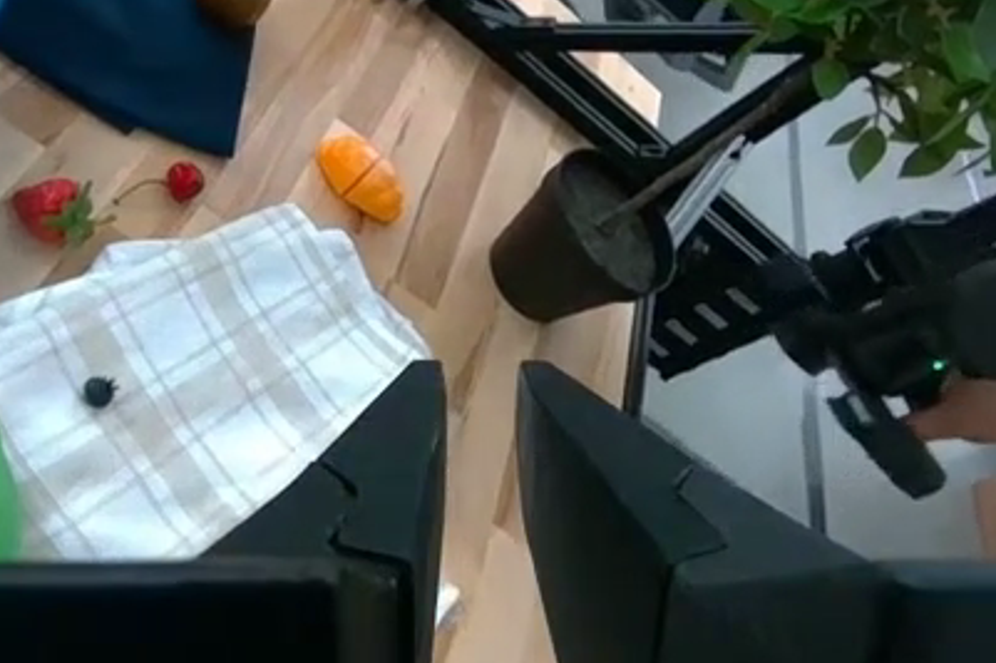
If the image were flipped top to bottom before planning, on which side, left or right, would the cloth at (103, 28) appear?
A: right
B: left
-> B
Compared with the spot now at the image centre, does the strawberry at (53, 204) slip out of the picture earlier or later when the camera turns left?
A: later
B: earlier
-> A
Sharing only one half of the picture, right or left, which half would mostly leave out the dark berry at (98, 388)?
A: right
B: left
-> A
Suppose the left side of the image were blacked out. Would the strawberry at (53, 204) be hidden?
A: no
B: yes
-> B
